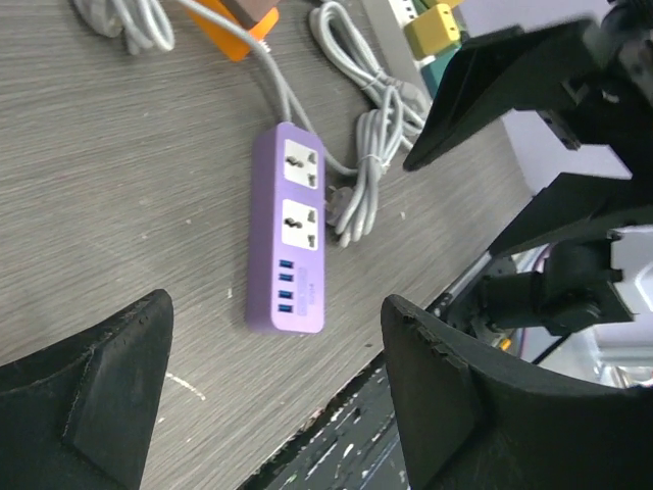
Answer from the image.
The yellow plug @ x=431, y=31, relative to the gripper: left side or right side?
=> Right
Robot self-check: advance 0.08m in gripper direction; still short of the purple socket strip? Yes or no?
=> Yes
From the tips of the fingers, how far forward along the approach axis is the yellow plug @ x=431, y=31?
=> 0.390m
